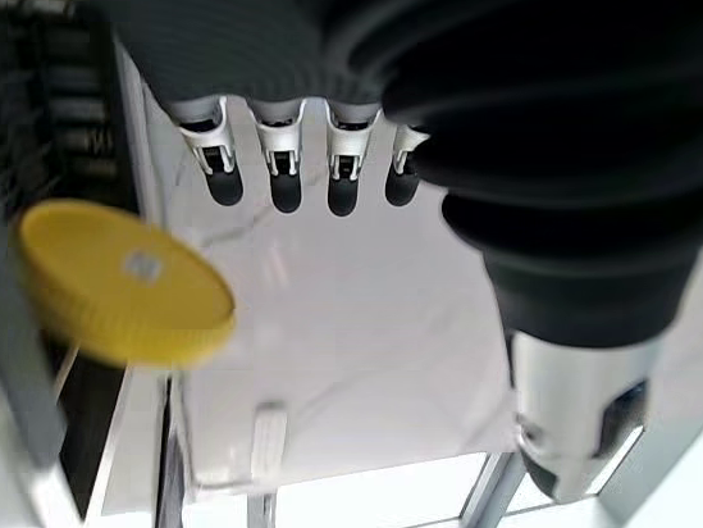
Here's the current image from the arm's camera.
How far back from the lens is the point at (211, 82)? I need it in mm. Roughly is fine.
about 78 mm
Would you say the point at (243, 228) or the point at (104, 21) is farther from the camera?
the point at (243, 228)
The point at (64, 208) farther than the point at (507, 91) by? I need it in mm. Roughly is fine.
about 246 mm
Please tell me the depth of the point at (548, 356) as seen from the camera. I need it in mm. Roughly is fine.
about 75 mm
Estimate the true distance between the point at (380, 387) and the point at (211, 82). I need it in mm. Roughly is fine.
about 860 mm
